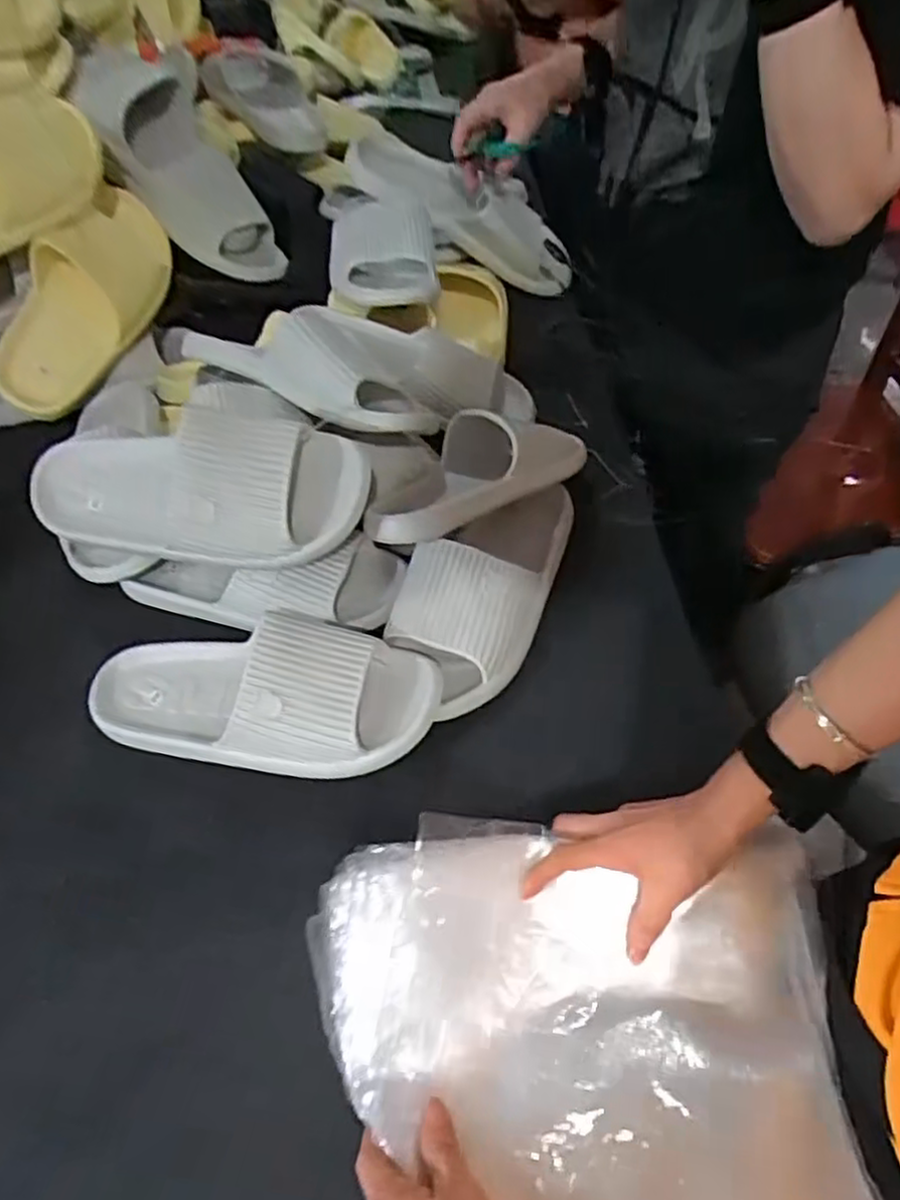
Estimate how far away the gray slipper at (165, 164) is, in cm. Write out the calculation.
Edge pixels: (103, 47), (256, 284)
Real size across the line of sight ≈ 34.5 cm
Size in pixels = √((256 - 103)² + (284 - 47)²) = 282 px
Focal length ≈ 720 px
Depth = focal length × real size / size in pixels = 720 × 34.5 / 282 = 88.1 cm
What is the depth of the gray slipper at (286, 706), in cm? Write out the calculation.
Edge pixels: (100, 669), (433, 724)
Real size across the line of sight ≈ 27.1 cm
Size in pixels = √((433 - 100)² + (724 - 669)²) = 338 px
Depth = focal length × real size / size in pixels = 720 × 27.1 / 338 = 57.7 cm
